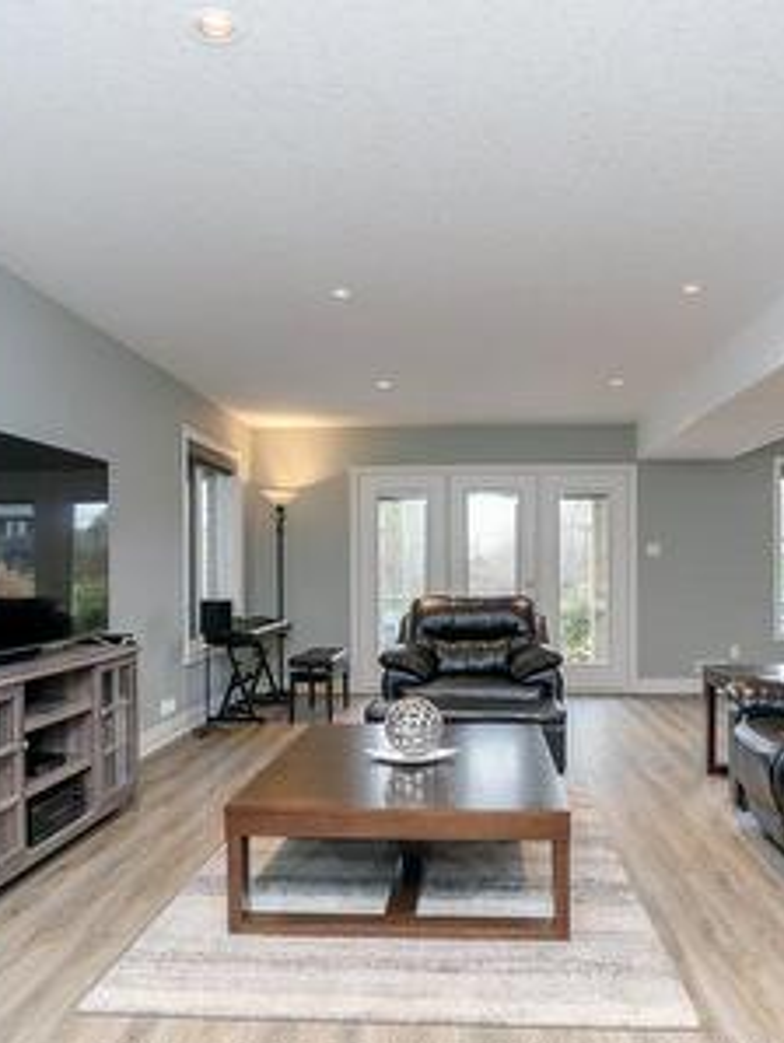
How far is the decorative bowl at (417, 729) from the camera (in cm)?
318.6
